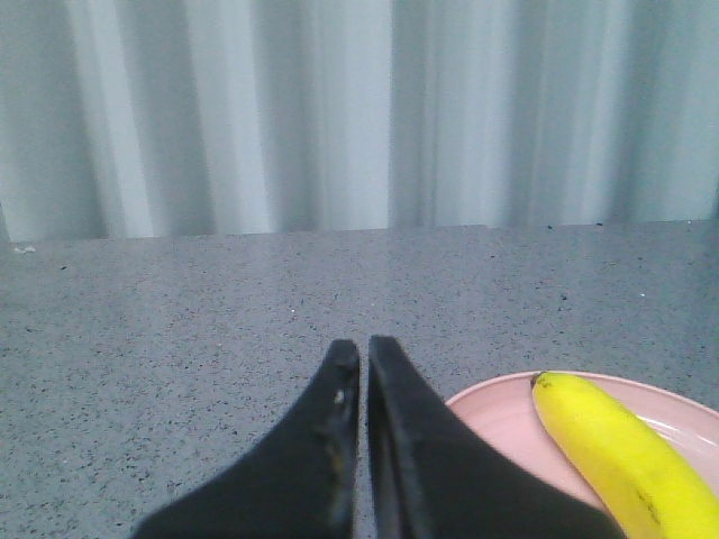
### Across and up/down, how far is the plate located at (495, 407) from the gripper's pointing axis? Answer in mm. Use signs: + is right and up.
[90, -149]

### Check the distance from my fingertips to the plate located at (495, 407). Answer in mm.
265

